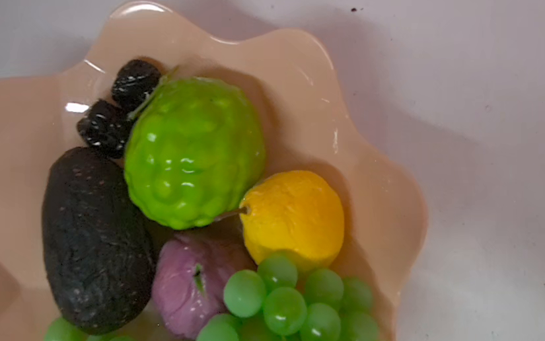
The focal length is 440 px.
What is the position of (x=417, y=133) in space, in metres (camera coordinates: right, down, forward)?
(0.094, -0.023, 0.287)

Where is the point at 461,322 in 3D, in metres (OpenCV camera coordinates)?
(0.111, 0.083, 0.259)

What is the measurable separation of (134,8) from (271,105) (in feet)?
0.292

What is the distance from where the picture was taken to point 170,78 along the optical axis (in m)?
0.254

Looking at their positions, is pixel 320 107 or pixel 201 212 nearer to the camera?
pixel 201 212

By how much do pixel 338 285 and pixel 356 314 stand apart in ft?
0.047

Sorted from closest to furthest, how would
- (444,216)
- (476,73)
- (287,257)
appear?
(287,257)
(444,216)
(476,73)

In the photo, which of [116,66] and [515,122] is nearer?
[116,66]

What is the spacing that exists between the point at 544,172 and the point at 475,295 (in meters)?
0.087

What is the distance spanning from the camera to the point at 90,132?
0.244 m

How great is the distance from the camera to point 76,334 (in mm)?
237

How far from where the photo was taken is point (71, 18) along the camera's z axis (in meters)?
0.320

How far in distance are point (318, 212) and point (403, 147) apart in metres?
0.100

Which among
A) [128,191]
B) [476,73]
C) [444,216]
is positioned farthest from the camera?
[476,73]

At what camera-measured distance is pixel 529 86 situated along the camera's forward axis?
0.290m

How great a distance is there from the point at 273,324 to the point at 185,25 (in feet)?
0.513

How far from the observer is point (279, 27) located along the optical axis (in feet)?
1.016

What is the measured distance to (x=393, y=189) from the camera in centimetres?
21.8

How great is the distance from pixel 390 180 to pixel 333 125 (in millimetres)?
44

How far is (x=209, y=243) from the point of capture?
0.745 ft

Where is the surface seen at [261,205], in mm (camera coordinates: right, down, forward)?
(-5, 15, 205)

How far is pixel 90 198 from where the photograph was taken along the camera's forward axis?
226mm

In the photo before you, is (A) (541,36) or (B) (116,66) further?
(A) (541,36)
